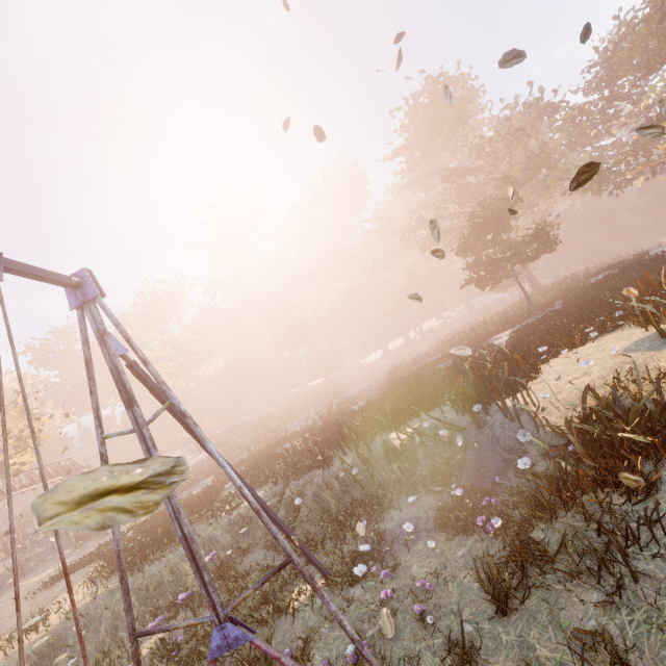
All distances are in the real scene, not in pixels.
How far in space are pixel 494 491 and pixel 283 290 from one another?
48.2m

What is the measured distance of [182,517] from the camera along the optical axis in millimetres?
3779

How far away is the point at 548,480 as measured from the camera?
17.5 feet

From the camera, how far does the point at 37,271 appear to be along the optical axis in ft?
11.8

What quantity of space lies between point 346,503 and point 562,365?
743 cm

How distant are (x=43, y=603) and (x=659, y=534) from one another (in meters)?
22.2

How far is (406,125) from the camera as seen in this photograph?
131 ft

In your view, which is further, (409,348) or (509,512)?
(409,348)

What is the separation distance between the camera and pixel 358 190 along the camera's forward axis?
60.3 meters

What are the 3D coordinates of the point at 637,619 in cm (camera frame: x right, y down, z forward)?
(295, 278, 323)

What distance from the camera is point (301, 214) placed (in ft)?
187

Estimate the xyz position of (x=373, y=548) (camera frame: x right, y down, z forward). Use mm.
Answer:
(822, 4430, 6832)

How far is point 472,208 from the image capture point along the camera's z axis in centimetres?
3238

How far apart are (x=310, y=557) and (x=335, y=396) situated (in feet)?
131

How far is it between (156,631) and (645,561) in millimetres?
5405

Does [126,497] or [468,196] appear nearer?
[126,497]

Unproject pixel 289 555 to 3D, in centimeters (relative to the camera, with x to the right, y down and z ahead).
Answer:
(-47, 241, 361)

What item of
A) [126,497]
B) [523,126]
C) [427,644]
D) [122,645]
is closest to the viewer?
[126,497]

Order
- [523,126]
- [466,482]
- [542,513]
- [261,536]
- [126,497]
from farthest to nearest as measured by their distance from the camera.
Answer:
1. [523,126]
2. [261,536]
3. [466,482]
4. [542,513]
5. [126,497]

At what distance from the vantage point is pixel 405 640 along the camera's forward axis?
4562mm

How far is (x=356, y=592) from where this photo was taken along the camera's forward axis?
606 cm

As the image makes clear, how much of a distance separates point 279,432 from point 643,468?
107ft

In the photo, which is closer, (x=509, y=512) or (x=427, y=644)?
(x=427, y=644)
